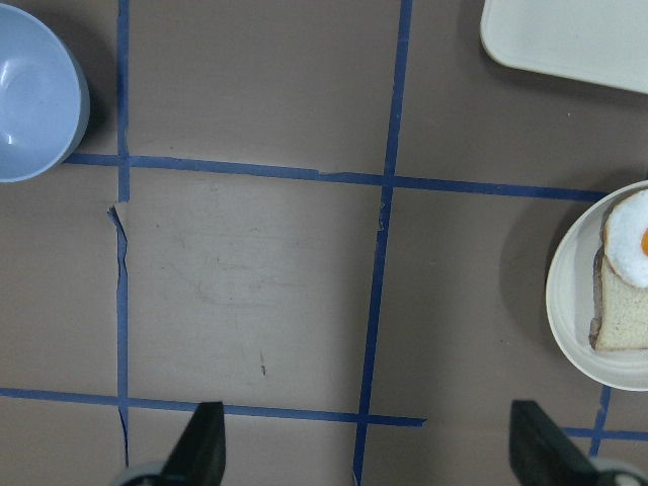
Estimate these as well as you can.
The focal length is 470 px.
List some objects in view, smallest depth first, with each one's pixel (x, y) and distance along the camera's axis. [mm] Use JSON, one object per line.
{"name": "white tray", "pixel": [596, 42], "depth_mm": 405}
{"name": "blue bowl", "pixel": [45, 104], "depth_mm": 408}
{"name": "bread slice", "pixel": [620, 322], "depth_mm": 435}
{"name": "white plate", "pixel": [569, 288], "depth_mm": 440}

